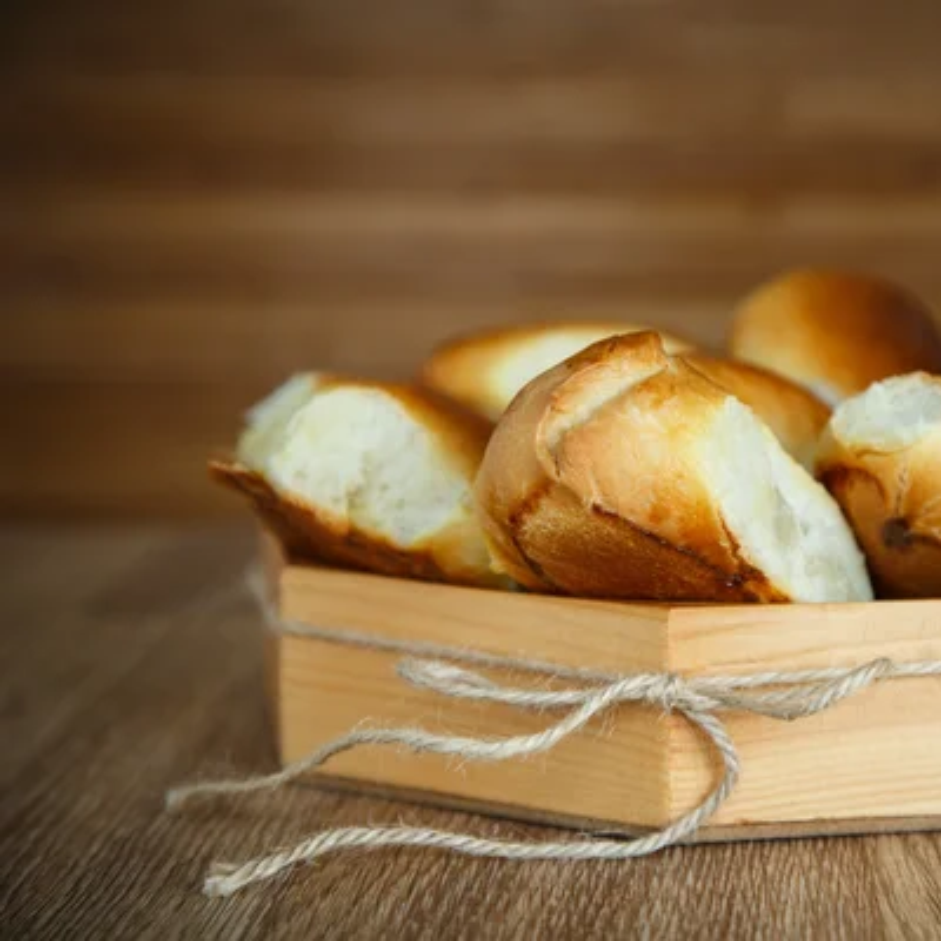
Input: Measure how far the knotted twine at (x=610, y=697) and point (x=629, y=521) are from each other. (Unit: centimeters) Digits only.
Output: 4.0
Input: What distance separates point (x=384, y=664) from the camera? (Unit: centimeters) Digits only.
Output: 63.3
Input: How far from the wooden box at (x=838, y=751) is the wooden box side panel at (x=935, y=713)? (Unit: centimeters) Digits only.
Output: 2.5
